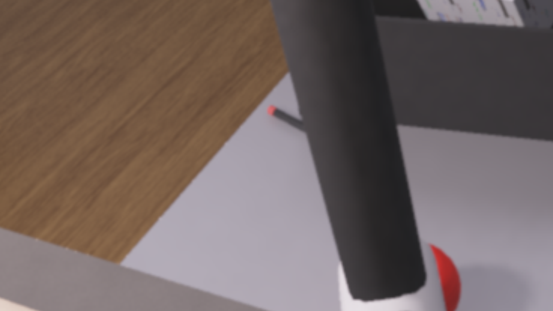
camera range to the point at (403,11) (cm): 111
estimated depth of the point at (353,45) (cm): 46
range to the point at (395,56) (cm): 91
